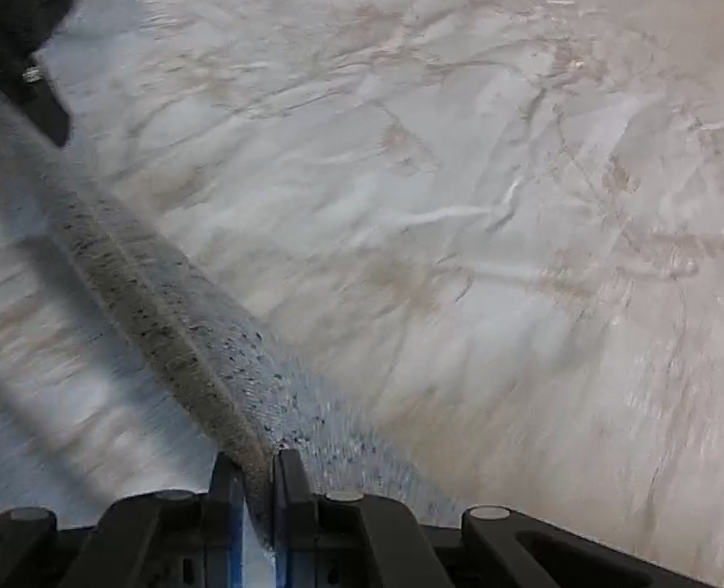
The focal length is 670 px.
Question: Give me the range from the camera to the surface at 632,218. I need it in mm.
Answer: The camera is 369 millimetres from the surface at 632,218.

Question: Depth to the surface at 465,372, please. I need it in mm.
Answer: Close to 287 millimetres.

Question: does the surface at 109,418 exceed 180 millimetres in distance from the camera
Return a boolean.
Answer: true

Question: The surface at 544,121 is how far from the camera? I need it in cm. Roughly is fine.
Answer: Estimated at 41 centimetres.

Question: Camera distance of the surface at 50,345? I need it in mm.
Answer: Estimated at 264 millimetres.

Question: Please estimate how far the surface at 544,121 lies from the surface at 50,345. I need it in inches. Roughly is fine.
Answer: roughly 13 inches

